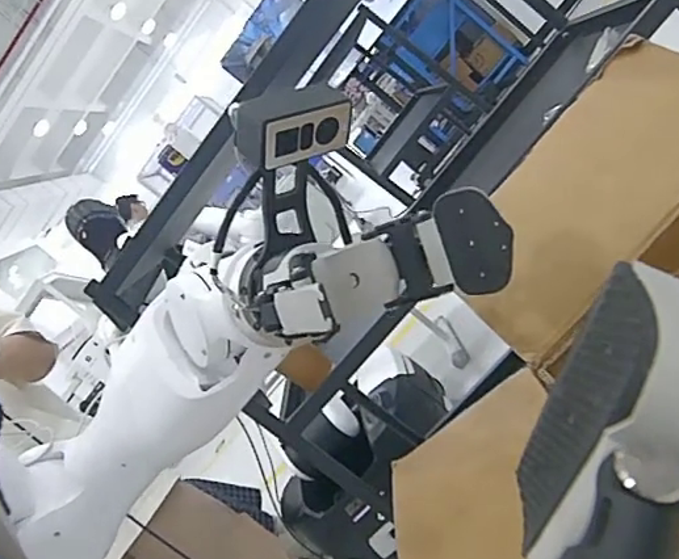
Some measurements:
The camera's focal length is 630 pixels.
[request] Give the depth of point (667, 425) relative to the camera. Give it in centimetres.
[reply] 7.9 centimetres
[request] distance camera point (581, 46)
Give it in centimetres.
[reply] 91.2 centimetres
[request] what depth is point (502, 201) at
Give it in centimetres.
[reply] 48.5 centimetres
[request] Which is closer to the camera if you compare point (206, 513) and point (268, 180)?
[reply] Point (268, 180)
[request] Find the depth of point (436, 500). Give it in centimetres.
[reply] 37.5 centimetres
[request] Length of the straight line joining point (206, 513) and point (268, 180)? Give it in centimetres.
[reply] 68.1 centimetres
